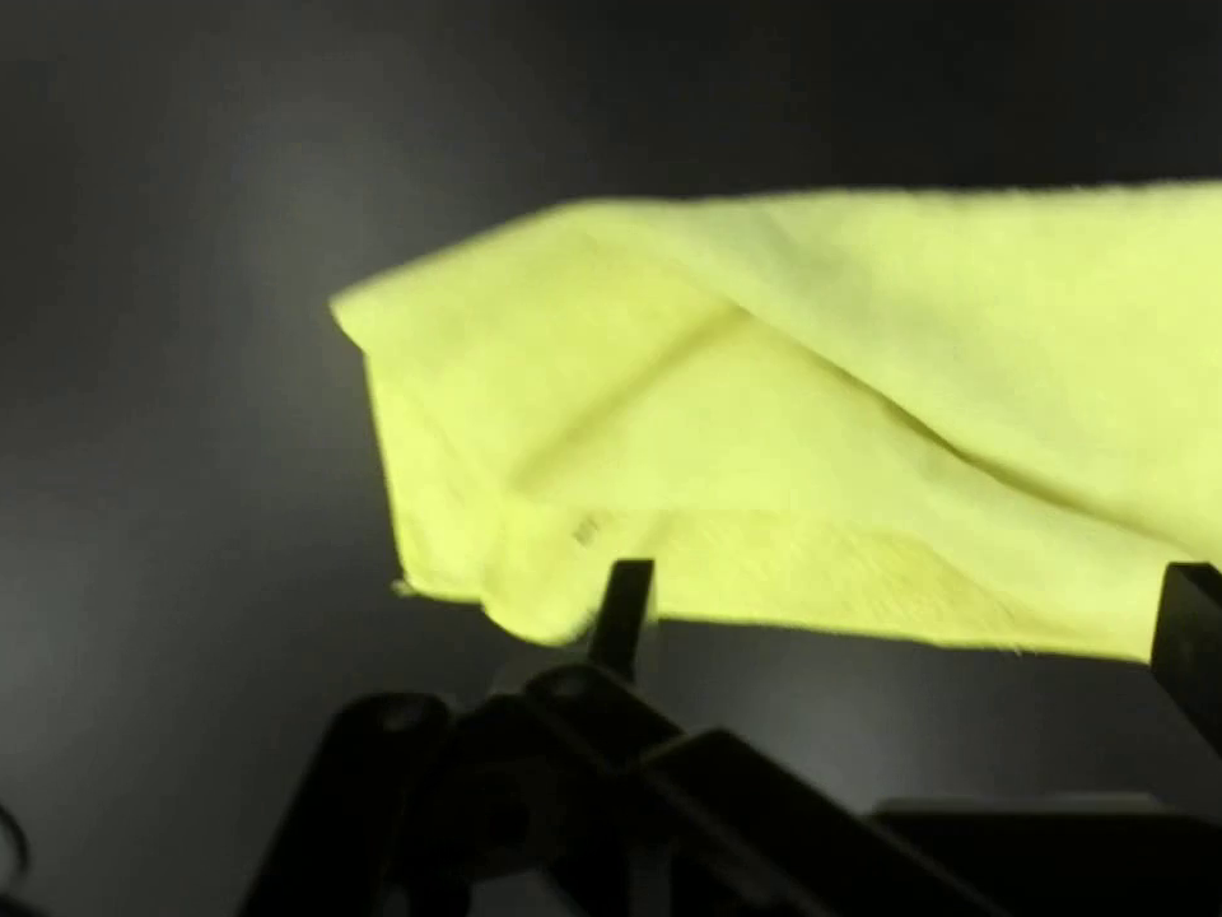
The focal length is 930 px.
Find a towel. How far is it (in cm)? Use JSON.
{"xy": [1059, 344], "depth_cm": 29.5}
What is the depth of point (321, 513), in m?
0.389
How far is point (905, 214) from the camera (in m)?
0.295
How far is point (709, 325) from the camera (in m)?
0.314
